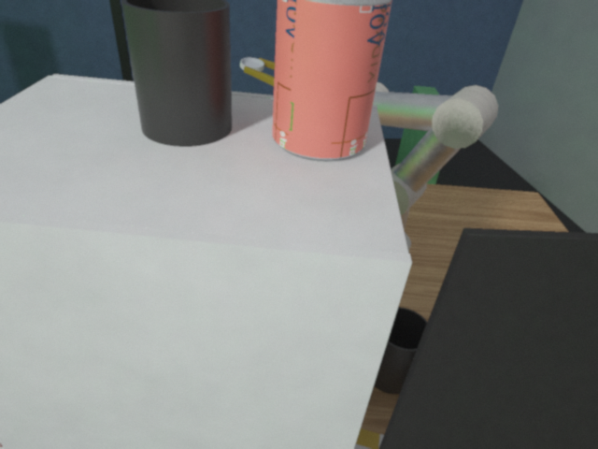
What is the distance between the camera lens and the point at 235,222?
24.8 centimetres

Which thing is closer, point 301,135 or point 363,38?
point 363,38

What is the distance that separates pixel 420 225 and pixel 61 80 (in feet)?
2.82

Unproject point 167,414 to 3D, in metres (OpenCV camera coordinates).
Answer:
(-0.105, 0.152, 0.341)

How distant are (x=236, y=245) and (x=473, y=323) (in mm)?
207

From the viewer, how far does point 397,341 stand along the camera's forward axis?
2.405ft

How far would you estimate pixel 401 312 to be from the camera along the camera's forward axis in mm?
692

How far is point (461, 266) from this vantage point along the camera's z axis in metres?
0.29

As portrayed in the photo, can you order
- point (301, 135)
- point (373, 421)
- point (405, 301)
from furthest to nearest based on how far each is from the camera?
point (405, 301) > point (373, 421) > point (301, 135)

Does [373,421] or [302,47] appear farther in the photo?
[373,421]

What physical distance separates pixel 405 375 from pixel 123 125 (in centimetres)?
53.8

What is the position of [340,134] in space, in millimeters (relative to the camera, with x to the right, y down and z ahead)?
(29, -63, 300)

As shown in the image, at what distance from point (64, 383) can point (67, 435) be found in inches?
3.31

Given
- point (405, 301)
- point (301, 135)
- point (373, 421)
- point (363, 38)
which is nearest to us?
point (363, 38)

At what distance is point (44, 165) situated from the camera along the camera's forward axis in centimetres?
28.3

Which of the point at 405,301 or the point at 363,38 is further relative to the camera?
the point at 405,301

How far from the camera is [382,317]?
258 mm

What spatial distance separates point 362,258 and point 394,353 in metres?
0.45

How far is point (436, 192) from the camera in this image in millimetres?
1203

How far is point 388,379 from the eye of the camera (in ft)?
2.19

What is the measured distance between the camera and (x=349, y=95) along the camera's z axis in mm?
285

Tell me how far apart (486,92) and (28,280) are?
72.4 centimetres

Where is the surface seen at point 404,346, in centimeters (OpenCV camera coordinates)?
(18.0, 20.8, 73.1)
